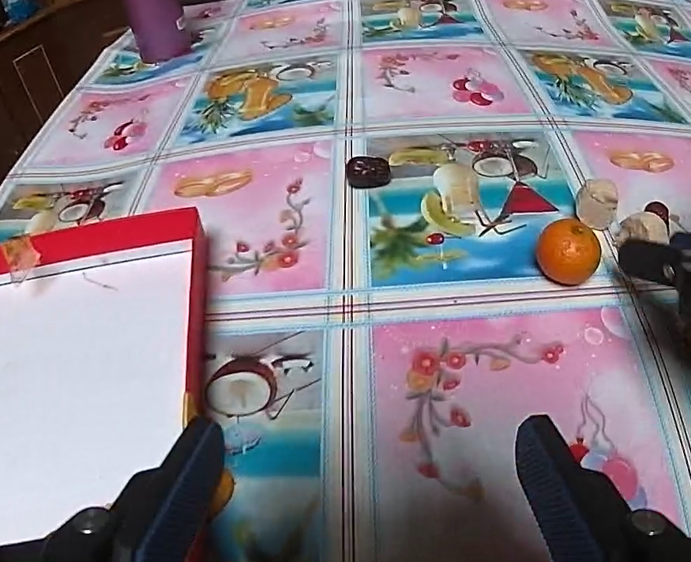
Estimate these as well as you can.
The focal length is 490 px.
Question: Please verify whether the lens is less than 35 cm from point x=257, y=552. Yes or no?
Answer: Yes.

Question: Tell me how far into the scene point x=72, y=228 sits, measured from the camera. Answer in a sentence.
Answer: The camera is separated from point x=72, y=228 by 24.3 cm.

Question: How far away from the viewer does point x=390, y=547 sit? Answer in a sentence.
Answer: Measured from the camera, point x=390, y=547 is 15.6 cm away.

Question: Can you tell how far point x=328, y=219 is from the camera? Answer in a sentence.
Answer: Point x=328, y=219 has a depth from the camera of 27.1 cm.

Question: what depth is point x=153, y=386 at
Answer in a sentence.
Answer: Along the camera's viewing axis, point x=153, y=386 is 20.7 cm out.

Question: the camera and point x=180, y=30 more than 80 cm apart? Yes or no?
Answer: No.

